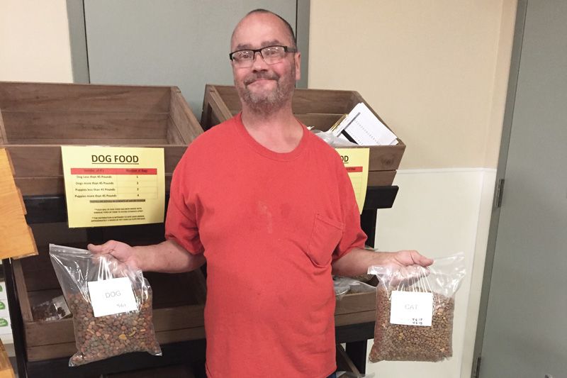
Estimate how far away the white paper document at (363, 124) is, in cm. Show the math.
Edges: (355, 105), (394, 145)
Actual size ≈ 17.7 cm
Size in pixels = √((394 − 355)² + (145 − 105)²) = 56 px
Focal length ≈ 430 px
Distance from the camera = focal length × actual size / size in pixels = 430 × 17.7 / 56 = 135.9 cm
